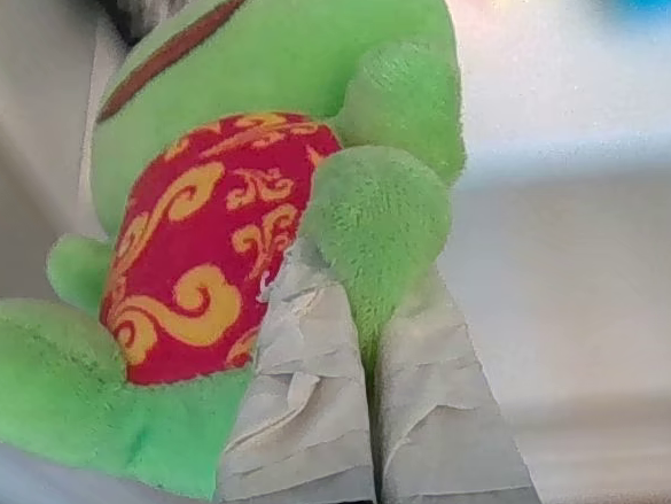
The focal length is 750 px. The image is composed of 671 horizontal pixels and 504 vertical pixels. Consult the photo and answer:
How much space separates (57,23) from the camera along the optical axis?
44.0cm

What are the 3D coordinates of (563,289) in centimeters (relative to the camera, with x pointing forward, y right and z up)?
(87.1, 25.9, -4.5)

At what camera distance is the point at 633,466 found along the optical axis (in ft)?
2.519

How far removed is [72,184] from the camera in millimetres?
452

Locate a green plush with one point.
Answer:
(257, 93)

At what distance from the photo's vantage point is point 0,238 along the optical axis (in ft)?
1.302

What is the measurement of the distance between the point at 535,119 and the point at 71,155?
27.3 centimetres

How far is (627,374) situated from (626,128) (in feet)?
1.522

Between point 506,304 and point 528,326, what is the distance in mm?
35

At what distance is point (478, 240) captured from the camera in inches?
35.43

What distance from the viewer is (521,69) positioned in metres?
0.453

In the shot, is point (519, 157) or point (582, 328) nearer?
point (519, 157)

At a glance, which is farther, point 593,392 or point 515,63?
point 593,392

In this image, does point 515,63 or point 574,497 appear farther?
point 574,497

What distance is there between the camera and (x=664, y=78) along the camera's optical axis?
44.1 centimetres

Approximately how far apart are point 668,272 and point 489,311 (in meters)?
0.206

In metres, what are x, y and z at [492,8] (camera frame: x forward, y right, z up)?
(0.480, 0.097, 0.151)

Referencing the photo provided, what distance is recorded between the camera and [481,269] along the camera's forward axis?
2.931 feet
